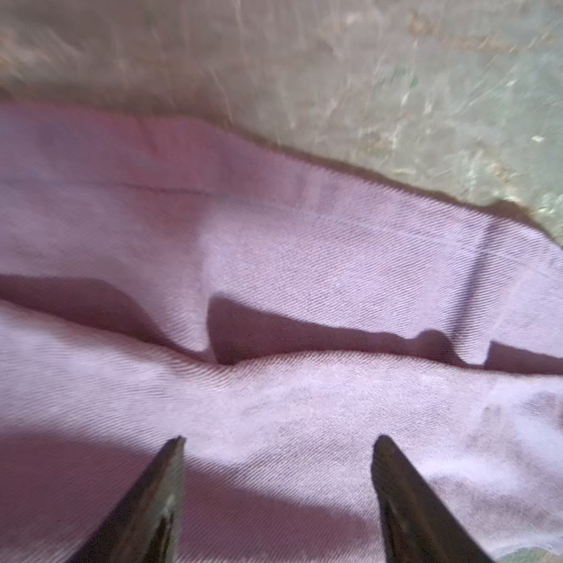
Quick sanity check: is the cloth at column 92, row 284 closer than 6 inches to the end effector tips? Yes.
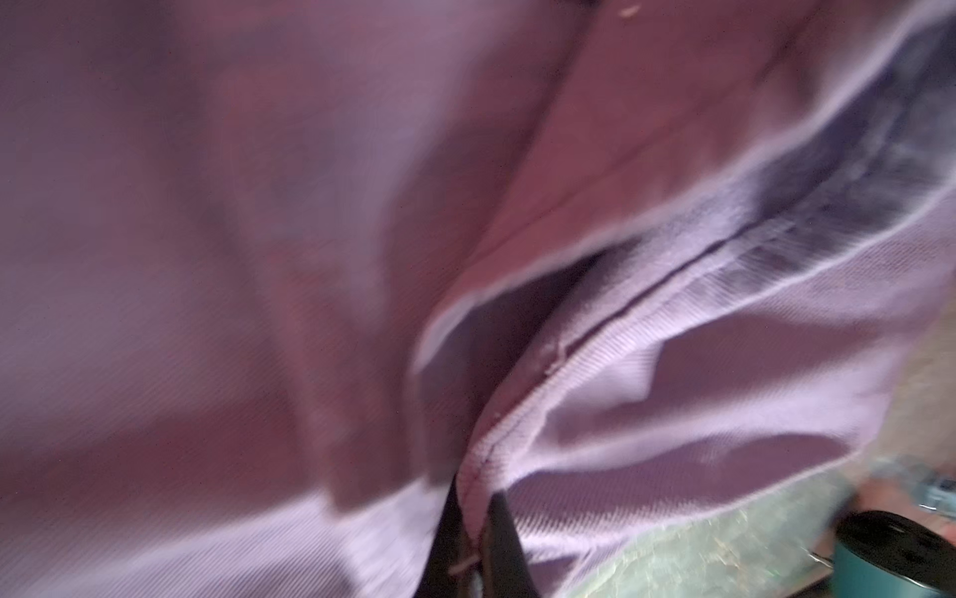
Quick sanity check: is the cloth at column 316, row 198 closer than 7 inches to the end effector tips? Yes.
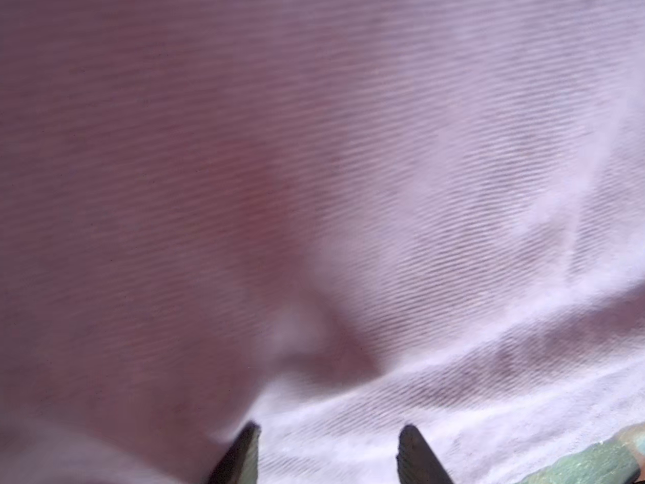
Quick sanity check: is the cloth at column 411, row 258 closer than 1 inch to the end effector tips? No.
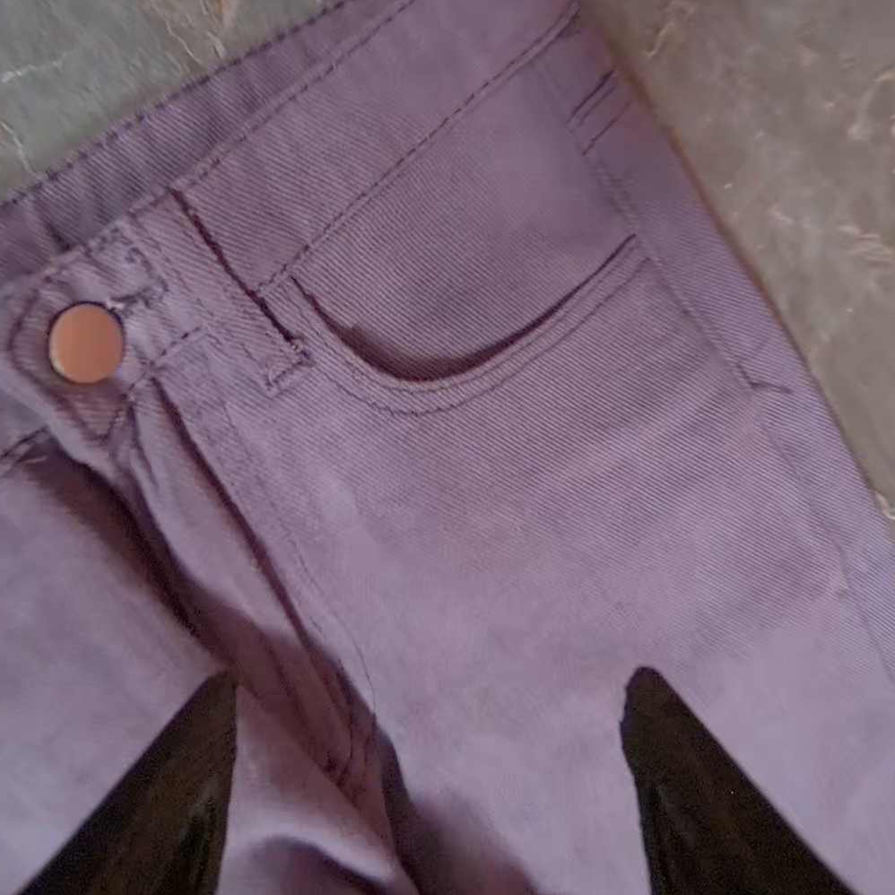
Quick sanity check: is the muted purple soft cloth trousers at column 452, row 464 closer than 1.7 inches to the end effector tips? No.
